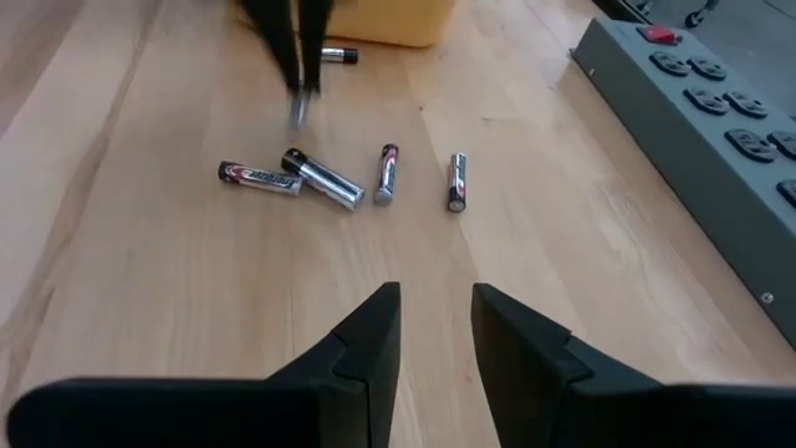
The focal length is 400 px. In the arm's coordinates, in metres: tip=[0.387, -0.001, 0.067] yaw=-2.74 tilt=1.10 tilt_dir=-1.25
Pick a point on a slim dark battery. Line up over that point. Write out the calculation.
Slim dark battery: at (457, 178)
Going straight down, the gripper lands at: (400, 392)
Error right in the image ≈ 0.033 m
Error up in the image ≈ 0.124 m
Image right, in the arm's axes = (cos(yaw), sin(yaw)) = (cos(-2.74), sin(-2.74)) = (-0.920, -0.391)
Image up, in the arm's axes = (-sin(yaw), cos(yaw)) = (0.391, -0.920)
Move = error right * image right + error up * image up = 0.033 * (-0.920, -0.391) + 0.124 * (0.391, -0.920) = (0.018, -0.127) m
Target = tip + move = (0.387, -0.001) + (0.018, -0.127) = (0.405, -0.128) m
Length of the move = sqrt(0.018^2 + (-0.127)^2) = 0.128 m
Lined up before moving (within 0.02 m)? 0.128 >= 0.02, so no
